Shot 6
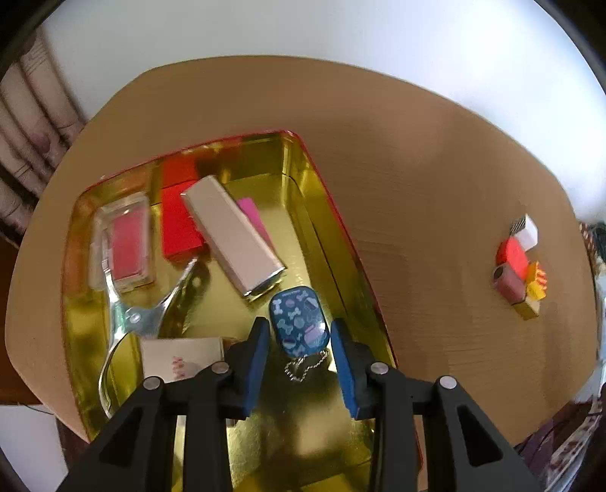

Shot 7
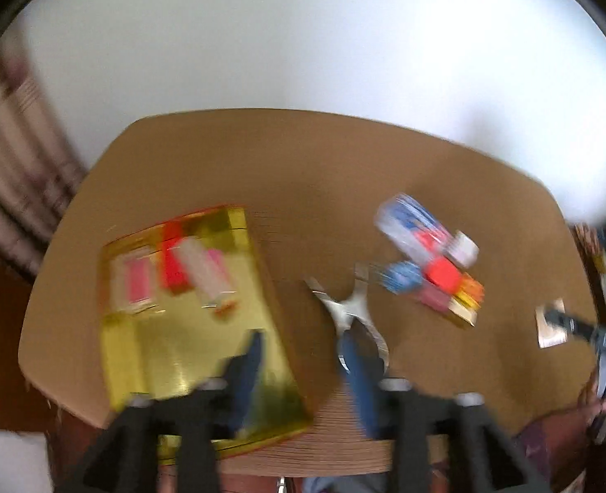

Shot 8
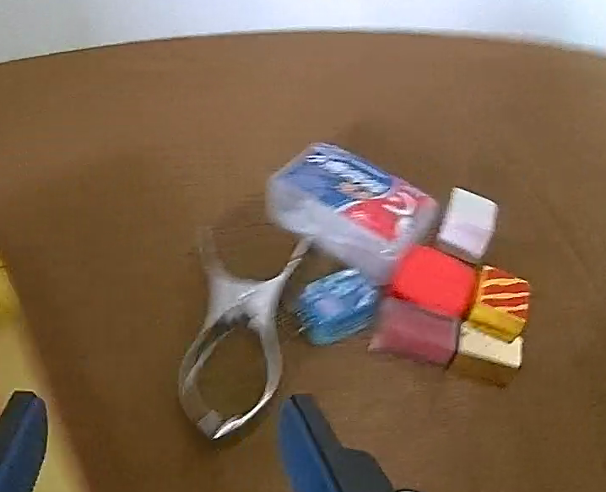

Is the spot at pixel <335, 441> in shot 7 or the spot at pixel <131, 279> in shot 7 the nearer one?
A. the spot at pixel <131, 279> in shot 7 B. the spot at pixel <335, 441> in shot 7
B

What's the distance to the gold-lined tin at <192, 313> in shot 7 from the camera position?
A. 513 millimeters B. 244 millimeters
B

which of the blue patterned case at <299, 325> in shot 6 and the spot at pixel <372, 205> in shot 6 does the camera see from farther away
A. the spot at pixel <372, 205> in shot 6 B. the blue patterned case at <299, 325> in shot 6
A

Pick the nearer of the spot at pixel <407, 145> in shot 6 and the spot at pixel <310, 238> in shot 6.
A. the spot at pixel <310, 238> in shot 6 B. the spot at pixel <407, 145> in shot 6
A

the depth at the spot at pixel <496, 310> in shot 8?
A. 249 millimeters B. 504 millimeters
A

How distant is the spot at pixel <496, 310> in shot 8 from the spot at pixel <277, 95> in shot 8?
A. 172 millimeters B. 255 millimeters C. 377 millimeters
B

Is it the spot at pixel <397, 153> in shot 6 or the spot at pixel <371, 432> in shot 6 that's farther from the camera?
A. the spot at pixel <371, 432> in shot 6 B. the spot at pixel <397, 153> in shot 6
B

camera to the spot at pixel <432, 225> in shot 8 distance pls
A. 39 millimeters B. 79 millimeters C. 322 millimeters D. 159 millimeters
C

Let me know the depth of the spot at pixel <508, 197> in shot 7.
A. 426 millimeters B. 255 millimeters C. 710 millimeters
A

